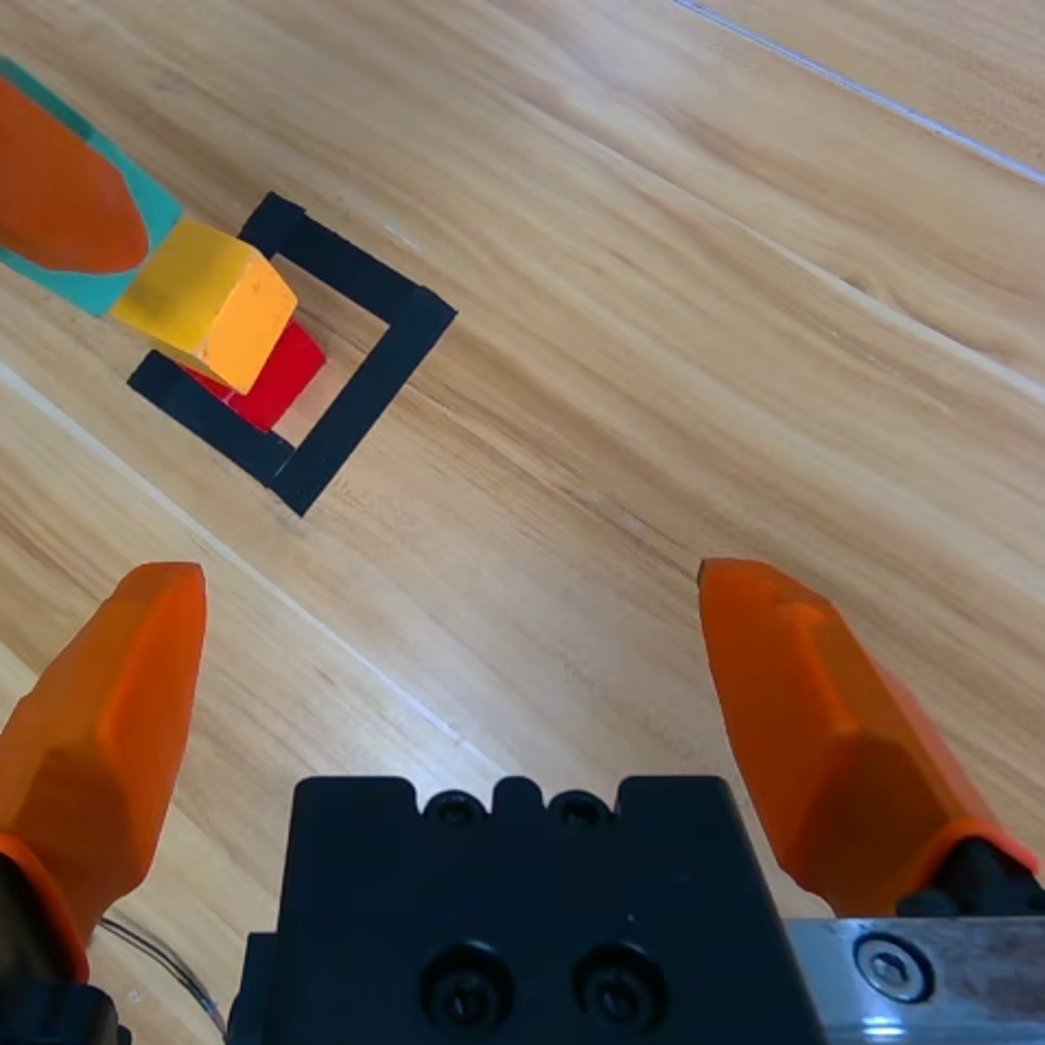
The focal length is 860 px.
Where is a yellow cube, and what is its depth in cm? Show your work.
Location: (208, 296)
Edges: (176, 356), (246, 244)
Size in the image = √((246 - 176)² + (356 - 244)²) = 132 px
Physical size ≈ 4.2 cm
Depth = focal length × physical size / size in the image = 860 × 4.2 / 132 = 27.4 cm
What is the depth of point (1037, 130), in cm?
30.5
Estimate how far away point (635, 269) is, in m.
0.33
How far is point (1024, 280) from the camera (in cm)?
29.8
